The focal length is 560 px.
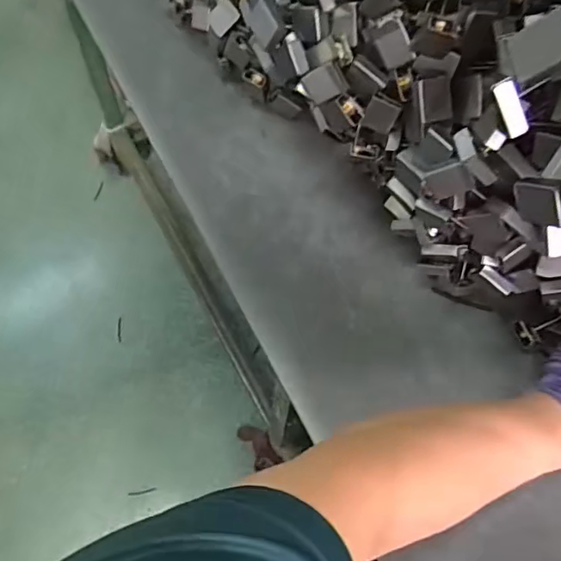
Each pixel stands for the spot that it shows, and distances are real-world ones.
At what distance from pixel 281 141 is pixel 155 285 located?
0.799 meters

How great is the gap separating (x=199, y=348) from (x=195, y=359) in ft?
0.087

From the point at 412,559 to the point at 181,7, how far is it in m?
0.642

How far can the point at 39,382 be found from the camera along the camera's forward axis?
1.216 m

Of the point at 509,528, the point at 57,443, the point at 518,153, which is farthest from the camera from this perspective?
the point at 57,443

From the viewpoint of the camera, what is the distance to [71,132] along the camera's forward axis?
5.011 feet

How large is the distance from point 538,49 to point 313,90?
0.206 meters

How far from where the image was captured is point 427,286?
561 mm

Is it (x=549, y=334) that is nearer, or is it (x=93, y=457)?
(x=549, y=334)

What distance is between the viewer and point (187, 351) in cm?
127.0

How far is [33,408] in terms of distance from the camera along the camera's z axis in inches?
46.87

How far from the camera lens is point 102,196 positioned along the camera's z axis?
146.8 cm

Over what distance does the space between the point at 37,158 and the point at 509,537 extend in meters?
1.410

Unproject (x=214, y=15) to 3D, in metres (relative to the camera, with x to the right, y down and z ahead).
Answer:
(-0.071, -0.286, 0.600)

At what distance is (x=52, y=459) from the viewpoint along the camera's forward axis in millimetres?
1158

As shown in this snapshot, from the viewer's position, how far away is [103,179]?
1478mm

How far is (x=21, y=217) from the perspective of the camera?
4.730 feet

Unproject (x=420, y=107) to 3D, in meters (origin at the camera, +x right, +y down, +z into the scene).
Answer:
(0.106, -0.130, 0.420)

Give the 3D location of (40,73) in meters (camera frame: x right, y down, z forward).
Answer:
(-0.747, -0.645, 1.730)

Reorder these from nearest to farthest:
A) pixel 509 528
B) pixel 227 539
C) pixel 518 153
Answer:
pixel 227 539, pixel 518 153, pixel 509 528

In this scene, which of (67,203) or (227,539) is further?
(67,203)

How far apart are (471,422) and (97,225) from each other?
1256 millimetres
